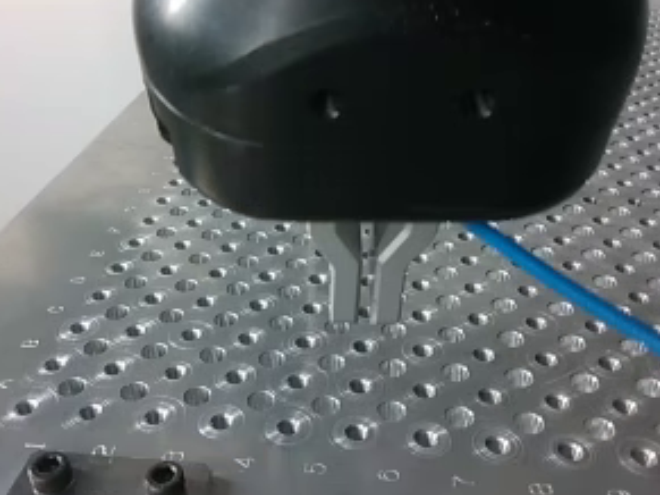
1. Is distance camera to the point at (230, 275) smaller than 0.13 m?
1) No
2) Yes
1
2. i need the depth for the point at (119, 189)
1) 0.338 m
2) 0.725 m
1
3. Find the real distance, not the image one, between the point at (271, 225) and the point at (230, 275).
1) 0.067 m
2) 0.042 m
2
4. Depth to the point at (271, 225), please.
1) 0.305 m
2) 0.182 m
1
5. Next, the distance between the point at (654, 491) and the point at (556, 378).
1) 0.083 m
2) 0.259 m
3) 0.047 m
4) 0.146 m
3
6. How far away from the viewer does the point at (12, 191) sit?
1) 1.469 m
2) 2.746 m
1
